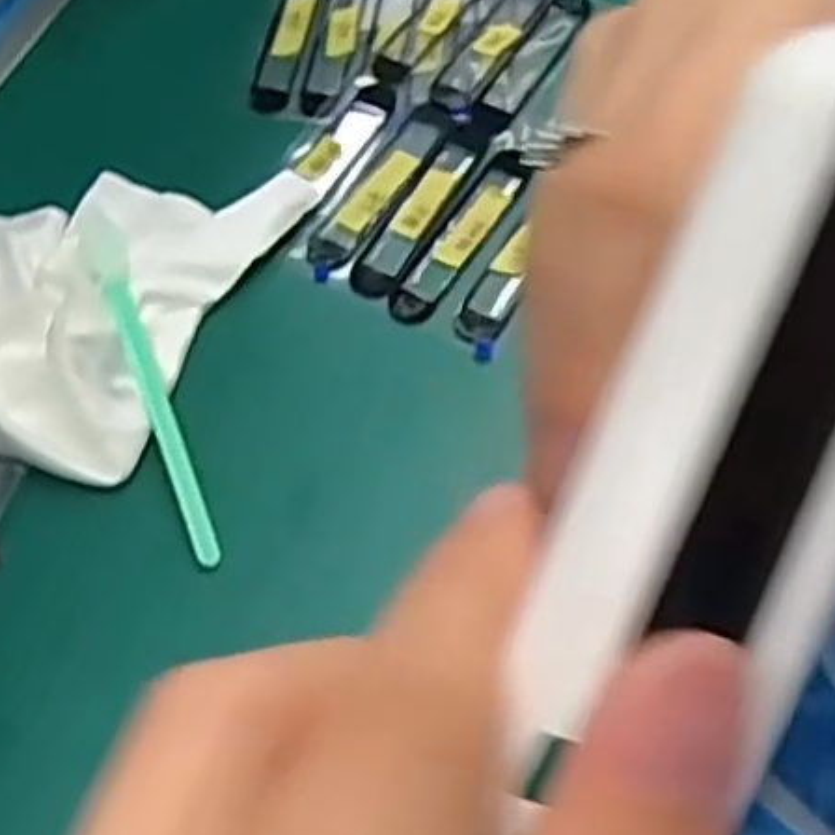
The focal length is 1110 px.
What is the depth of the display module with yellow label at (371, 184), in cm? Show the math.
Opposite edges: (444, 112), (313, 272)
True size: about 7.1 cm
Size in the image = sqrt((444 - 313)^2 + (272 - 112)^2) = 207 px
Distance = focal length * true size / size in the image = 1110 * 7.1 / 207 = 38.1 cm
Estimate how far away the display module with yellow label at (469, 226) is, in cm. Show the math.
Opposite edges: (522, 154), (397, 322)
True size: about 7.0 cm
Size in the image = sqrt((522 - 397)^2 + (322 - 154)^2) = 209 px
Distance = focal length * true size / size in the image = 1110 * 7.0 / 209 = 37.2 cm
